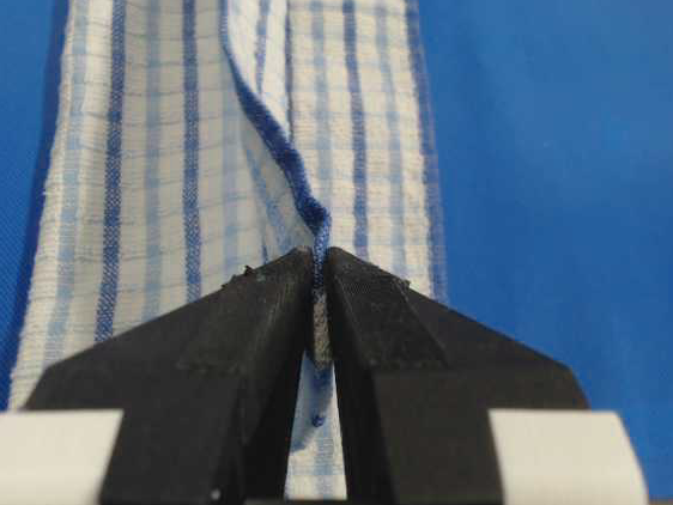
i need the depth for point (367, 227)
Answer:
~27.3 centimeters
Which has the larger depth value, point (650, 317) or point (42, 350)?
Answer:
Point (650, 317)
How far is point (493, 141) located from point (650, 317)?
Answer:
~9.0 centimeters
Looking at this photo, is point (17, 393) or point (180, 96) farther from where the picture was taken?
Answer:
Point (180, 96)
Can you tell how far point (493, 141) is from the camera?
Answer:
~30.8 centimeters
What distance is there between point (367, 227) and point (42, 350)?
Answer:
~11.6 centimeters
